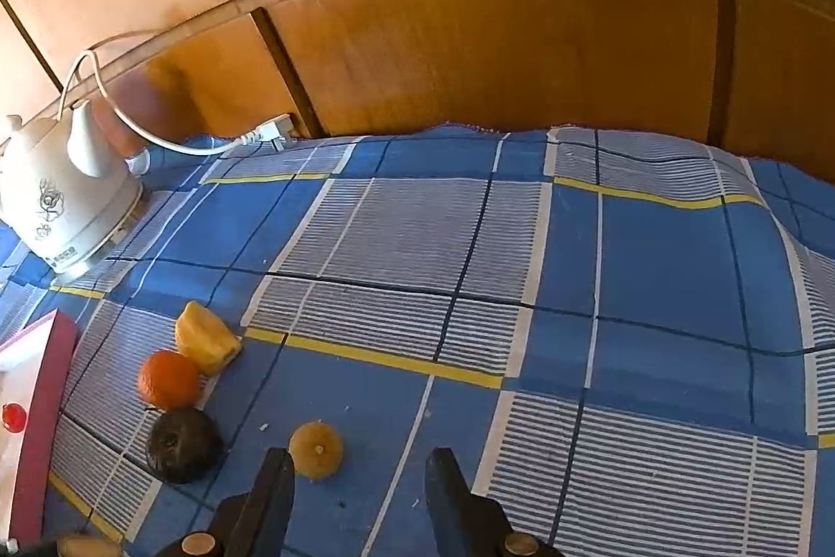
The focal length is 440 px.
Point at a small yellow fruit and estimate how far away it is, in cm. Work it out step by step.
Position in the image: (314, 444)
Edges: (307, 422), (325, 477)
Apparent span = sqrt((325 - 307)^2 + (477 - 422)^2) = 58 px
Real span: about 2.7 cm
Depth = focal length * real span / apparent span = 440 * 2.7 / 58 = 20.5 cm
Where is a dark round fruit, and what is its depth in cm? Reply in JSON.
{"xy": [186, 444], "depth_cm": 21.8}
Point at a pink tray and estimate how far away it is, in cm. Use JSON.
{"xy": [27, 370], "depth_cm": 34.9}
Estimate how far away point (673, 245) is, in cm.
21.0
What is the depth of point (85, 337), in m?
0.33
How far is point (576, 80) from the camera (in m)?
0.27
